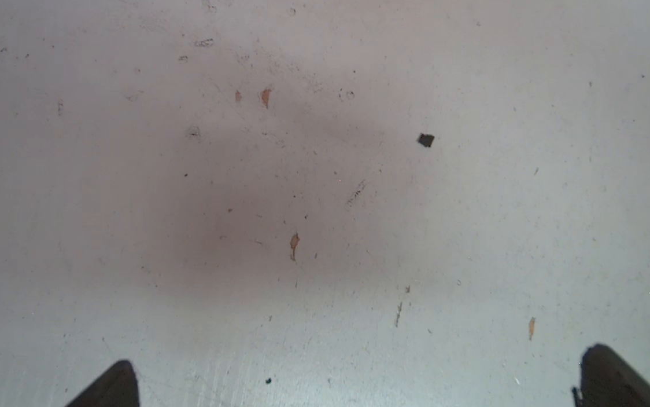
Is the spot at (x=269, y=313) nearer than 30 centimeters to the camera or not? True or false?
true
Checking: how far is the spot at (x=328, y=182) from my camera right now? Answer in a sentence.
Judging by eye, the spot at (x=328, y=182) is 17.7 centimeters from the camera.
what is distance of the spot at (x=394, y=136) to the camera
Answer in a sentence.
From the lens, the spot at (x=394, y=136) is about 18.4 centimeters away.
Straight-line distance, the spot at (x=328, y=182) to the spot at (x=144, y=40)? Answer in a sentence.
The vector from the spot at (x=328, y=182) to the spot at (x=144, y=40) has a length of 10.0 centimeters.
